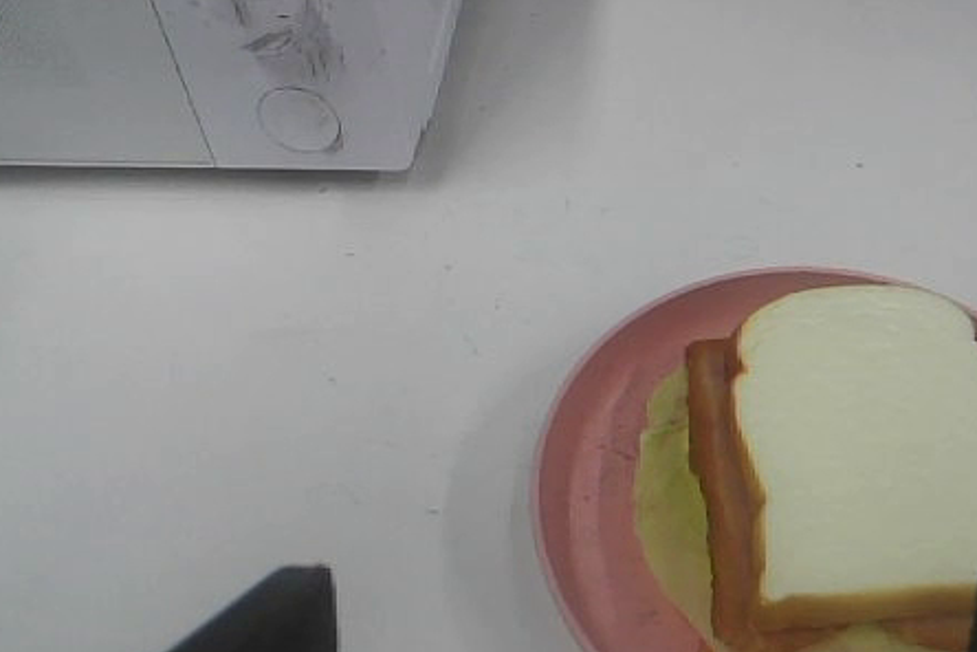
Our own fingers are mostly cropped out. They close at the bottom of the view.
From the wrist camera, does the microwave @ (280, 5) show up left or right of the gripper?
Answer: left
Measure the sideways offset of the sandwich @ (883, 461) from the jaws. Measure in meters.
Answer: right: 0.082 m
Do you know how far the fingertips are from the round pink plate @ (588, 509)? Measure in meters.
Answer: 0.281 m
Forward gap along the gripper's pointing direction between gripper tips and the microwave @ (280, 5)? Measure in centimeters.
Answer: 36.0 cm
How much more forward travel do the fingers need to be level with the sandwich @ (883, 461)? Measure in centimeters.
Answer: 22.7 cm
